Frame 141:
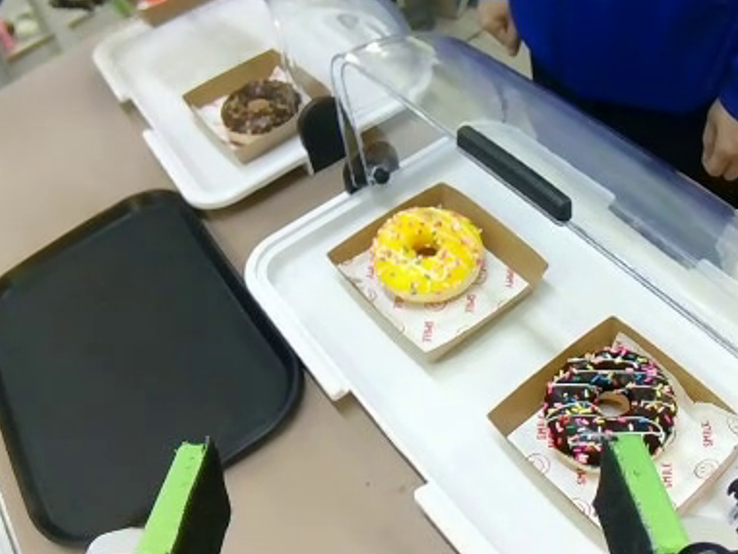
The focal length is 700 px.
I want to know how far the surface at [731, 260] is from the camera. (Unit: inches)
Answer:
16.1 inches
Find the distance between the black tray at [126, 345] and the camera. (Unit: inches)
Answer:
24.5 inches
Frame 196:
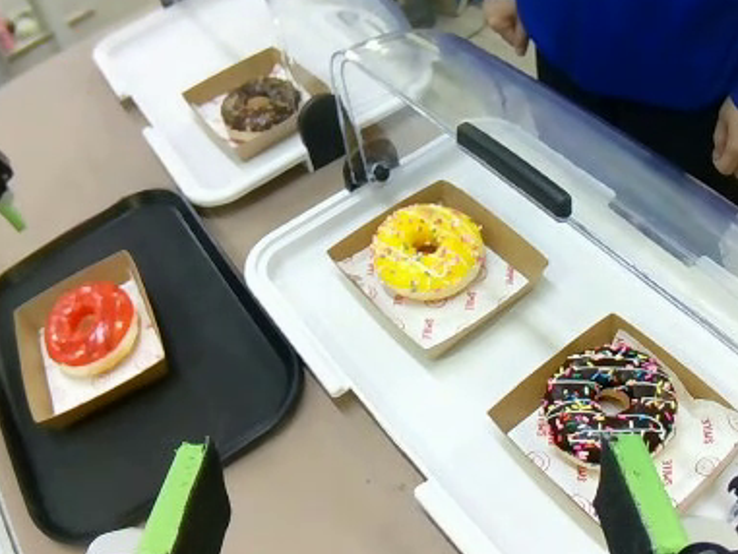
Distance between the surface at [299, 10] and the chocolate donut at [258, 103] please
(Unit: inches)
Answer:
7.0 inches
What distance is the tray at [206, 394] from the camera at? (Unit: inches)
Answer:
22.5 inches
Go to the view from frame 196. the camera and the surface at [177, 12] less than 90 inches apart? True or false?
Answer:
True
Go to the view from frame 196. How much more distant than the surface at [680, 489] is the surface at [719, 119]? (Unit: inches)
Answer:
9.4 inches
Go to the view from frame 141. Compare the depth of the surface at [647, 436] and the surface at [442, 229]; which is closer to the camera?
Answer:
The surface at [647, 436]
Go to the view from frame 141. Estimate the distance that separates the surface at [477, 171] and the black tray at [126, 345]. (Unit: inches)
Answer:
14.7 inches
